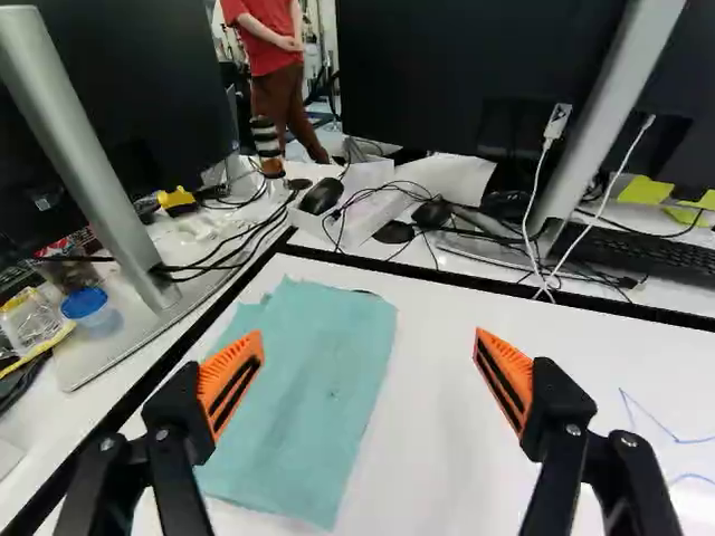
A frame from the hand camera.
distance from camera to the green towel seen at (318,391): 0.285 m.
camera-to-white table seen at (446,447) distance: 0.258 m.
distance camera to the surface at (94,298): 0.404 m.
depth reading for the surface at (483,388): 0.302 m.
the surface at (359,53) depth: 0.434 m.
